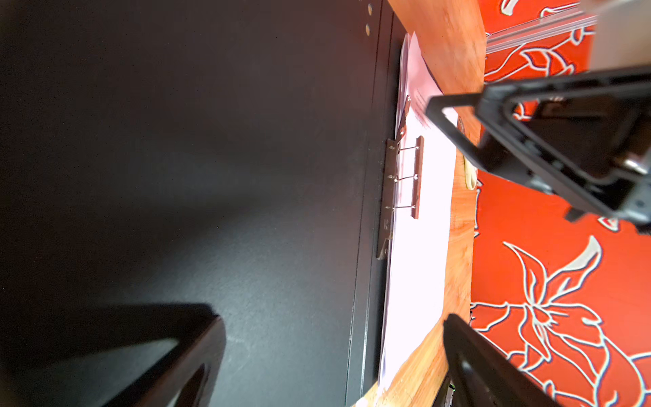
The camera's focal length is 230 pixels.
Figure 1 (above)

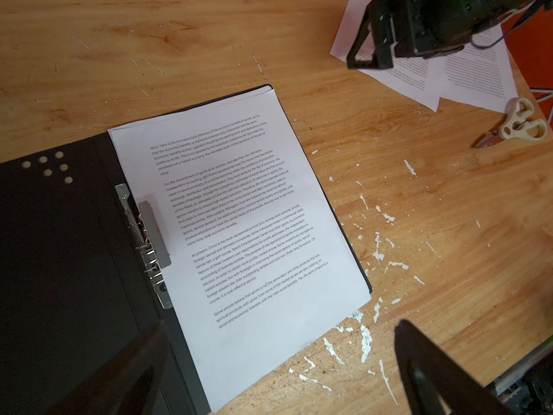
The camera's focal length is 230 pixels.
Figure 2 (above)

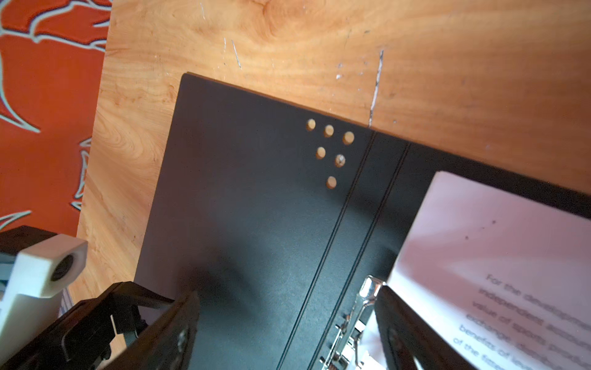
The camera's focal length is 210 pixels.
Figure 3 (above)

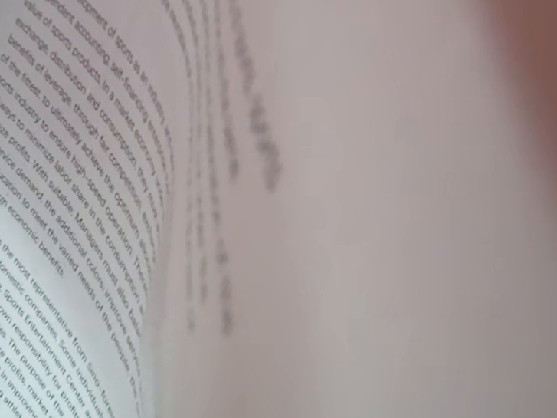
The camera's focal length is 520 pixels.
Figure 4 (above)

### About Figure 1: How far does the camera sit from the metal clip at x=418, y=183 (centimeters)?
24.5

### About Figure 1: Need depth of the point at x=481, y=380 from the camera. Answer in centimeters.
7.4

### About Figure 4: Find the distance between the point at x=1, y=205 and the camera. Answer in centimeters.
16.7

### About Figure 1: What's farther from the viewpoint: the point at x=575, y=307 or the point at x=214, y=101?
point at x=575, y=307

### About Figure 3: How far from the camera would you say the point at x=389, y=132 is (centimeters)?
12.5

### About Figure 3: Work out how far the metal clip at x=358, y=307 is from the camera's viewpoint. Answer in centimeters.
12.8

